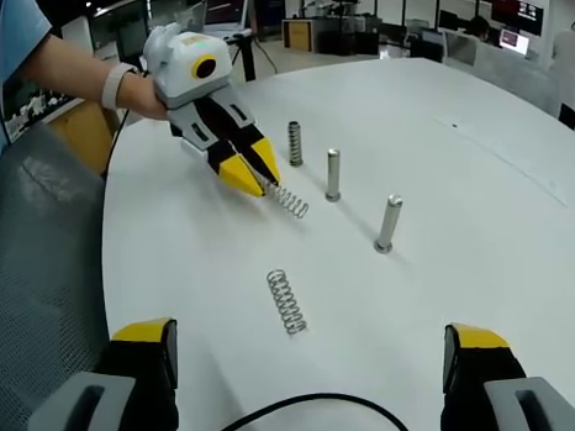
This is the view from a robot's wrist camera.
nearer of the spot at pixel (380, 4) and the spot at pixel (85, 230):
spot at pixel (85, 230)
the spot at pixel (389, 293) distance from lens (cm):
19
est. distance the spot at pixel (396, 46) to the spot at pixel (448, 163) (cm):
528
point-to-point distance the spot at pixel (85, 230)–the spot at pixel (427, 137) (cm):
53
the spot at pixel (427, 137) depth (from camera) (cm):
37
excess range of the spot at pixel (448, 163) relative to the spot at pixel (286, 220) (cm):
5
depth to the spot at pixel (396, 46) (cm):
403
